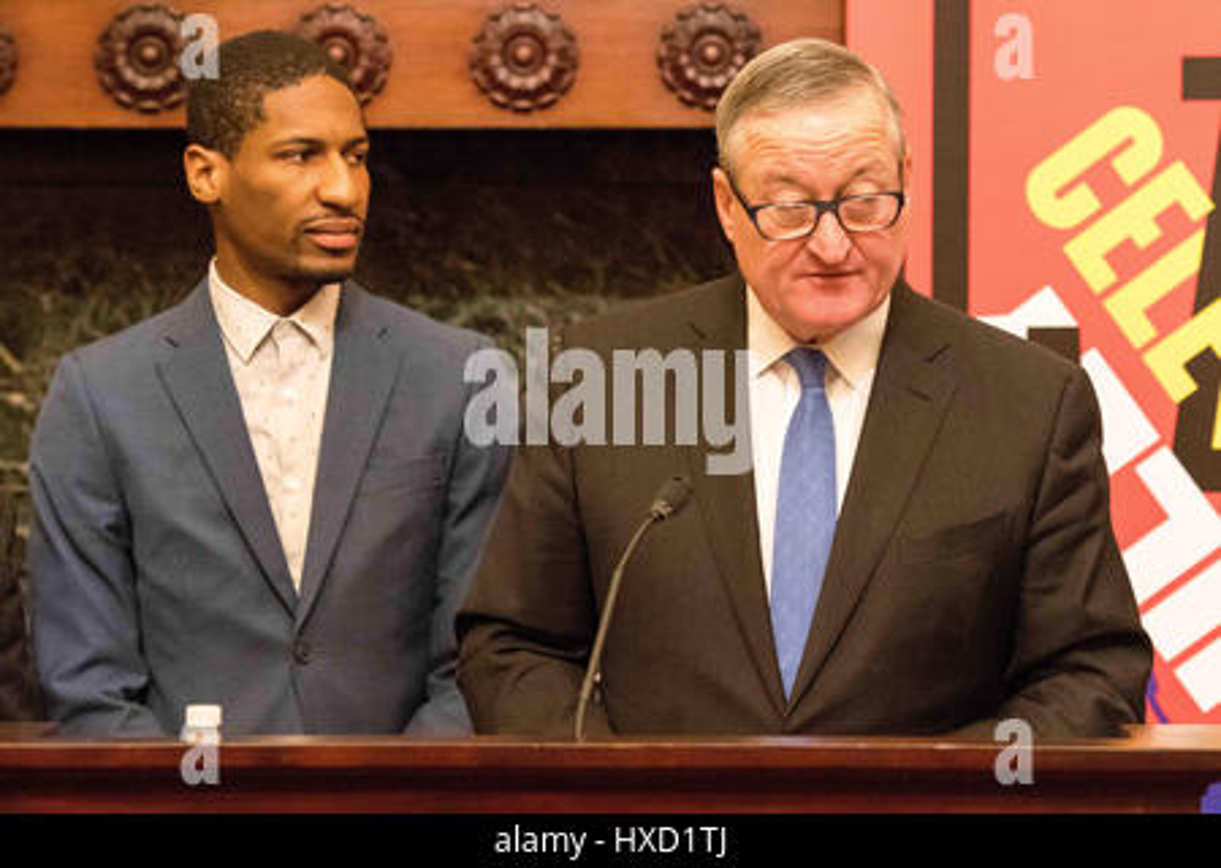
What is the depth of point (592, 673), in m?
3.070
